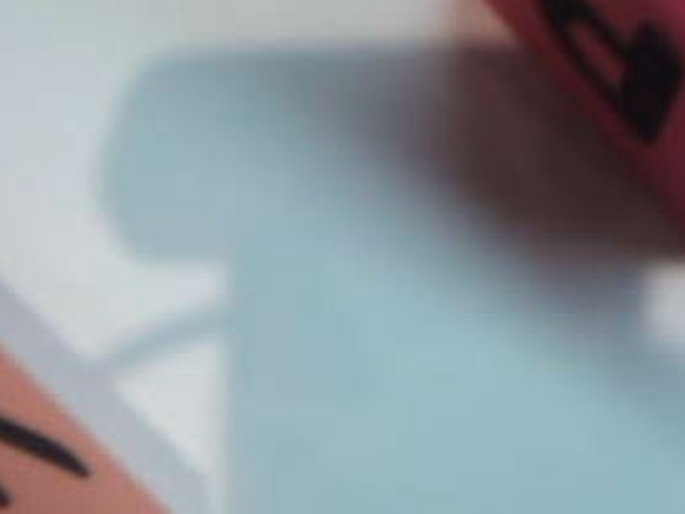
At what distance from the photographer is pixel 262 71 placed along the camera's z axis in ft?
0.498

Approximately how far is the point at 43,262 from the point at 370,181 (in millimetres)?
44

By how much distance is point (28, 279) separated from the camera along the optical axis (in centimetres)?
15.2

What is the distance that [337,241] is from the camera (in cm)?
14.7

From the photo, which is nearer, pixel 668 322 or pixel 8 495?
pixel 8 495

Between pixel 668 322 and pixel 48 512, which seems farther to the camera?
pixel 668 322

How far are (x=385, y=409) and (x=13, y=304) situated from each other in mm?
51

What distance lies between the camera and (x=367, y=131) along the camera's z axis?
0.488ft

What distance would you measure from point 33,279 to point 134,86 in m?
0.029

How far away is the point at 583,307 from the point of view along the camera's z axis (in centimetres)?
14.2

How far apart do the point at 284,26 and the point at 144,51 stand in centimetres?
1.9

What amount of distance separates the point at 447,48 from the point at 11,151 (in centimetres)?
5.9

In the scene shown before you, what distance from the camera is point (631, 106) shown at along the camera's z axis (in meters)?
0.124

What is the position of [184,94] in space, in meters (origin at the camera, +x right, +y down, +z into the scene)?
(-0.021, -0.021, 0.153)

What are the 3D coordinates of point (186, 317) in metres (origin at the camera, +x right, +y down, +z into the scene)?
(-0.020, 0.008, 0.148)

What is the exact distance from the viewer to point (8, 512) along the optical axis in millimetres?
106

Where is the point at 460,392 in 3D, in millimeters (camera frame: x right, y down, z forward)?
(15, 17, 142)

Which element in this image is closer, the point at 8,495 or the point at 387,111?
the point at 8,495

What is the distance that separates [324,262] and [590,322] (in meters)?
0.035

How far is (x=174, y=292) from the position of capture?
0.489 feet

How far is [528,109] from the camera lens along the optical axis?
146 mm
